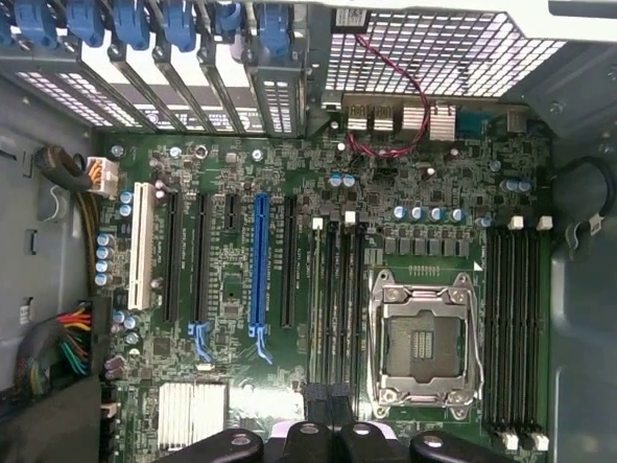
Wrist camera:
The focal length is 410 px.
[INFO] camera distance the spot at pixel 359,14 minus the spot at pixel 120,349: -0.128 m
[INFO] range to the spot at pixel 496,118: 0.290 m
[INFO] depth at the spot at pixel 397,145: 0.299 m
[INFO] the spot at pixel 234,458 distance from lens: 0.084 m
